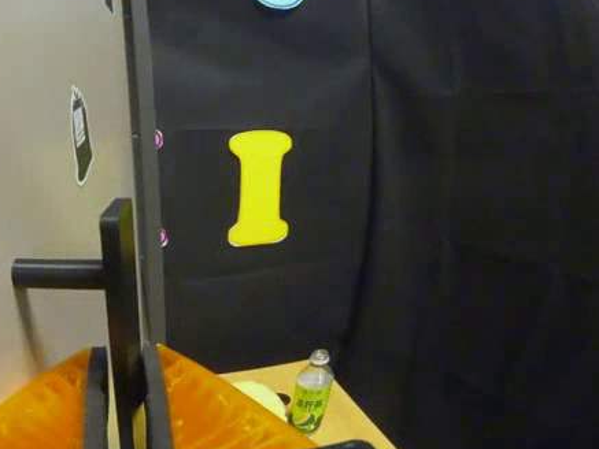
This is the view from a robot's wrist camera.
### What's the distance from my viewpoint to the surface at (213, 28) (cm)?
85.2

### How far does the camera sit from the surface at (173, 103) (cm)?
85.0

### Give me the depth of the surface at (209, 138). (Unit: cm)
90.5

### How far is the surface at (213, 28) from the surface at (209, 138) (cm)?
27.4

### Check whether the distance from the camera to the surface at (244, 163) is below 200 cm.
Yes

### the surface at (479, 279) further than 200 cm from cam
No

